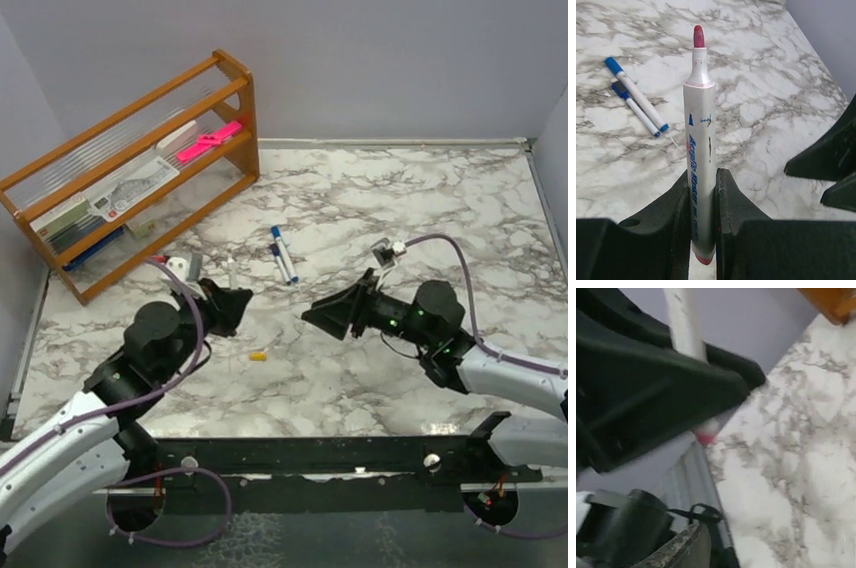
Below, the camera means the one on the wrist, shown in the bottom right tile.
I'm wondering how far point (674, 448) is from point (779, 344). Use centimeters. ~24.1 cm
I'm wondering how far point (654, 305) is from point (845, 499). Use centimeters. ~40.8 cm
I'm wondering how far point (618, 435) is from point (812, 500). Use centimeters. ~26.3 cm
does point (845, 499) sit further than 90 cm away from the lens no
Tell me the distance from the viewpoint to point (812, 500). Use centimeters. ~44.9 cm
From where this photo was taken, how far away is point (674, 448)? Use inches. ~31.1 in
